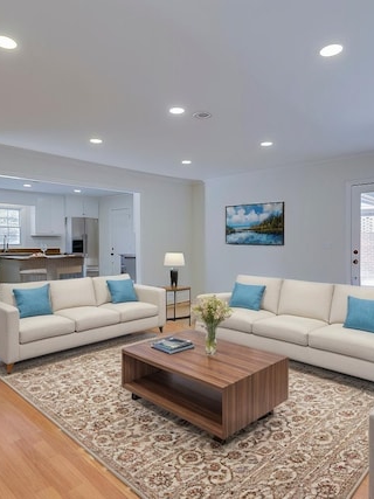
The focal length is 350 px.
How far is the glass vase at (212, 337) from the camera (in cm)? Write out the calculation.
Edge pixels: (211, 324), (211, 355)
Real size ≈ 25.1 cm
Apparent size = 355 − 324 = 31 px
Distance from the camera = focal length × real size ÷ apparent size = 350 × 25.1 ÷ 31 = 283.4 cm
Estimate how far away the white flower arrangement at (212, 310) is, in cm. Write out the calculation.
Edge pixels: (192, 310), (231, 310)
Real size ≈ 30.9 cm
Apparent size = 231 − 192 = 39 px
Distance from the camera = focal length × real size ÷ apparent size = 350 × 30.9 ÷ 39 = 277.3 cm
